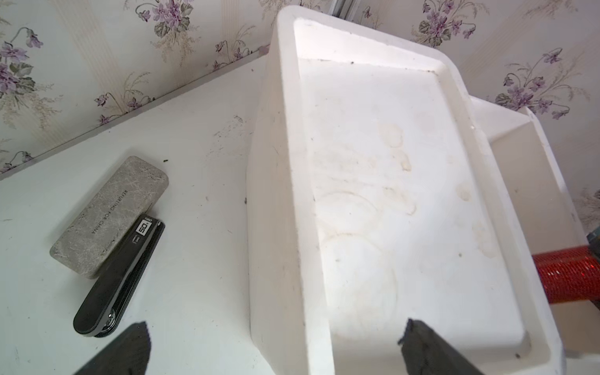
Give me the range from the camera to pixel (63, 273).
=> The depth is 33.4 centimeters.
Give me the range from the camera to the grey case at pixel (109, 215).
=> The depth is 34.3 centimeters.
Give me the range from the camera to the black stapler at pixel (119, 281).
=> The depth is 30.6 centimeters.
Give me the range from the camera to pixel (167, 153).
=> The depth is 43.0 centimeters.
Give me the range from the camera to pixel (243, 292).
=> The depth is 38.8 centimeters.
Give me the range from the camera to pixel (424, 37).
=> The depth is 60.9 centimeters.
